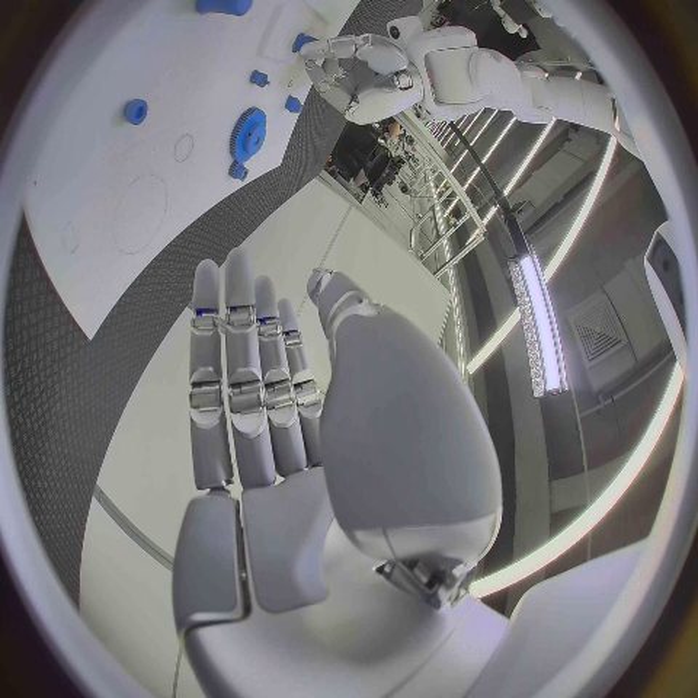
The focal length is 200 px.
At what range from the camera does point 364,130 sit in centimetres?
114.9

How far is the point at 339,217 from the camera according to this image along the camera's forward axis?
1019mm

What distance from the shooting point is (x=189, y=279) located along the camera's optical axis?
0.242 m

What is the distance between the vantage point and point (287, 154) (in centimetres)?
30.6

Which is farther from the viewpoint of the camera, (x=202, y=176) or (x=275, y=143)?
(x=275, y=143)

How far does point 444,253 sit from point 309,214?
2.428 metres

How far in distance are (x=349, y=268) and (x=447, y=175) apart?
776 millimetres

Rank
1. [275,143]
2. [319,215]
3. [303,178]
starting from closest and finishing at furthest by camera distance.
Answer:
[275,143] → [303,178] → [319,215]

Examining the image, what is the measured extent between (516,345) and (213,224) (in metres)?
2.458

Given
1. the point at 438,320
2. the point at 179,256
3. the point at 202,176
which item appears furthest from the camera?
the point at 438,320

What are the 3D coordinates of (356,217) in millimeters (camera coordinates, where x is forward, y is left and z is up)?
(1057, -90, 623)

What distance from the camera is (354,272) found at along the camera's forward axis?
1.111 m

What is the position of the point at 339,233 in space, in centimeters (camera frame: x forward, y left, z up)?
(105.3, 1.3, 53.2)

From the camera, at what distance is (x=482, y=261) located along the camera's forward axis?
2295 mm

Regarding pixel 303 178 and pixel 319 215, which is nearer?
pixel 303 178

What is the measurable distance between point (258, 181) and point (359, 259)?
89.1cm

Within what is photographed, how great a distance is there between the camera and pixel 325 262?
106.0 cm

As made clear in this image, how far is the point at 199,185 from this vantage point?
15.5 cm

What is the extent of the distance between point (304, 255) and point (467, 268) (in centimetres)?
272.0

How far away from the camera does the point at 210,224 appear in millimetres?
222

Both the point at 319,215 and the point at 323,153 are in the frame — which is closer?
the point at 323,153

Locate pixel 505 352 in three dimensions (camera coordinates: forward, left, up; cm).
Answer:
(171.3, -181.7, -4.1)

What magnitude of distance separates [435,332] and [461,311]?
54.01 inches
